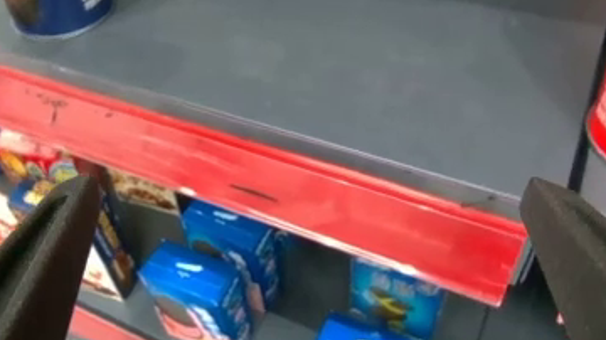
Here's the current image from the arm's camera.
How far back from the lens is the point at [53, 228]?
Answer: 9.8 centimeters
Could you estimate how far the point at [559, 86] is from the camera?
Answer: 27.8 centimeters
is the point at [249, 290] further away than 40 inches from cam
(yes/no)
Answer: no
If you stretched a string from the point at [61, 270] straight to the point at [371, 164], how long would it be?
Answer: 18.1 centimeters
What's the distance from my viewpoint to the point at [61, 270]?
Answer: 9.7 centimeters
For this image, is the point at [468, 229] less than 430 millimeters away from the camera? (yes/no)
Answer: yes
